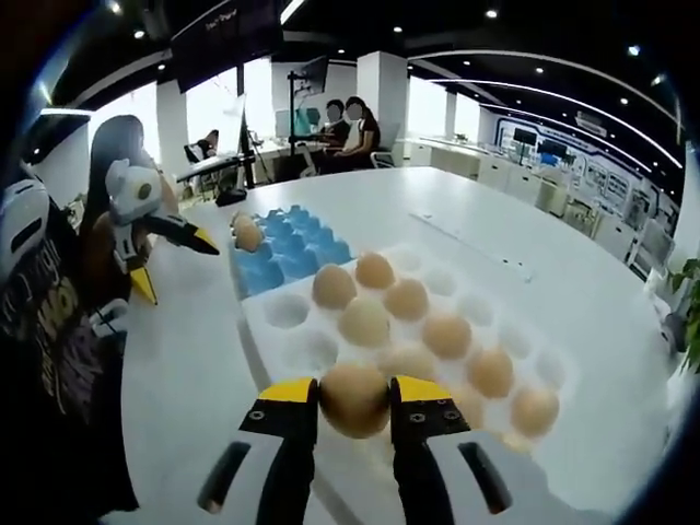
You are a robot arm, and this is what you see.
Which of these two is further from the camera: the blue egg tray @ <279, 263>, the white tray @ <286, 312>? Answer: The blue egg tray.
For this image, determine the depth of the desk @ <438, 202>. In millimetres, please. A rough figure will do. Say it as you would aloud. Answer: Five hundred seventy-five millimetres.
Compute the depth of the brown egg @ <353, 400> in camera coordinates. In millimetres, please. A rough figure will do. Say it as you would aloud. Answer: Ninety-nine millimetres.
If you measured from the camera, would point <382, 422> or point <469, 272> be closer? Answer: Point <382, 422>.
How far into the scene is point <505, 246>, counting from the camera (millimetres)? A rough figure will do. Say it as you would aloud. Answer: Three hundred ninety-two millimetres.
